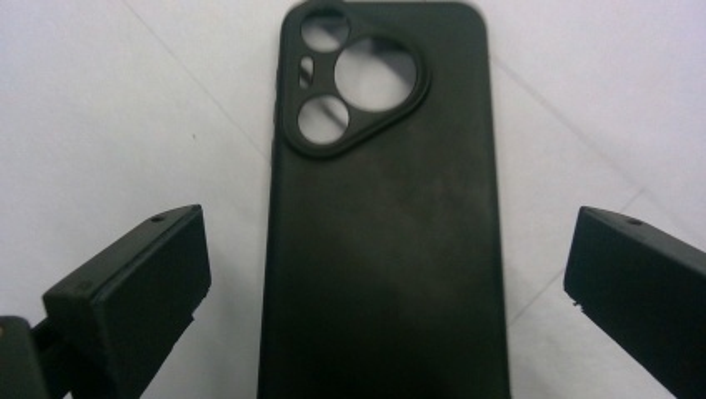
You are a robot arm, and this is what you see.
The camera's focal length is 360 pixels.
Judging by eye, the spot at 595,185 is thirteen centimetres from the camera.
From where the picture was taken, the phone case at 383,225 is about twelve centimetres away.
In this image, the depth of the spot at 512,152 is roughly fourteen centimetres.
The range from the camera to the spot at 490,60 is fourteen centimetres.
The photo places the spot at 243,378 at a depth of twelve centimetres.
The camera is separated from the spot at 483,35 by fourteen centimetres.
The z-distance from the camera to the spot at 222,143 is fourteen centimetres.
The spot at 681,113 has a depth from the camera of fourteen centimetres.
